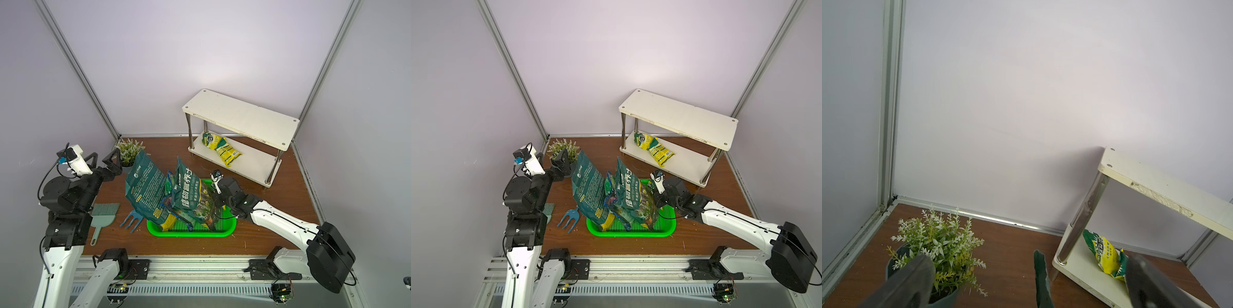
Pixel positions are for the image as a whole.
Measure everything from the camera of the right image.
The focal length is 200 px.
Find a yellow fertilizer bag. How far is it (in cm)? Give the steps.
Pixel: (1105, 250)
Endpoints: (1098, 265), (1111, 244)
Size in the image = sqrt((1111 - 1098)**2 + (265 - 244)**2) = 25 px
True size ~ 6.6 cm
Depth = focal length * true size / size in the image = 200 * 6.6 / 25 = 52.8 cm
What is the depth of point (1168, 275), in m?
0.71
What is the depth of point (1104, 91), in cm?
55.3
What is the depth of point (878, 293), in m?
0.07
